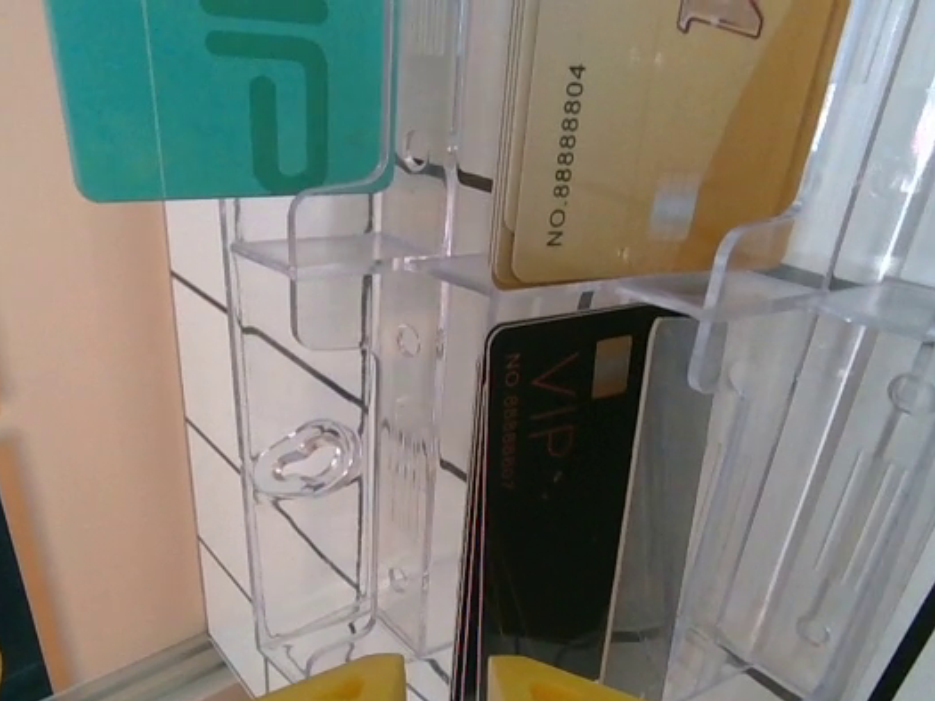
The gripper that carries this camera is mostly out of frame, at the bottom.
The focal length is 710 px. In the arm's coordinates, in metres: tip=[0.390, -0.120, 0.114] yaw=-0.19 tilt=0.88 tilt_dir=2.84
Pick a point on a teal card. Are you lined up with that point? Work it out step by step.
Teal card: at (196, 98)
Spot straight below the gripper: (696, 540)
Error right in the picture ≈ -0.063 m
Error up in the picture ≈ 0.075 m
Picture right, in the arm's axes = (cos(yaw), sin(yaw)) = (cos(-0.19), sin(-0.19)) = (0.982, -0.189)
Picture up, in the arm's axes = (-sin(yaw), cos(yaw)) = (0.189, 0.982)
Move = error right × picture right + error up × picture up = -0.063 × (0.982, -0.189) + 0.075 × (0.189, 0.982) = (-0.048, 0.086) m
Target = tip + move = (0.390, -0.120) + (-0.048, 0.086) = (0.342, -0.034) m
Distance to move = √((-0.048)² + 0.086²) = 0.098 m
Lined up (within 0.02 m)? 0.098 ≥ 0.02, so no
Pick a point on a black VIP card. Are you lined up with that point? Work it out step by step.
Black VIP card: at (565, 378)
Spot straight below the gripper: (696, 540)
Error right in the picture ≈ -0.019 m
Error up in the picture ≈ 0.031 m
Picture right, in the arm's axes = (cos(yaw), sin(yaw)) = (cos(-0.19), sin(-0.19)) = (0.982, -0.189)
Picture up, in the arm's axes = (-sin(yaw), cos(yaw)) = (0.189, 0.982)
Move = error right × picture right + error up × picture up = -0.019 × (0.982, -0.189) + 0.031 × (0.189, 0.982) = (-0.013, 0.034) m
Target = tip + move = (0.390, -0.120) + (-0.013, 0.034) = (0.377, -0.086) m
Distance to move = √((-0.013)² + 0.034²) = 0.036 m
Lined up (within 0.02 m)? 0.036 ≥ 0.02, so no
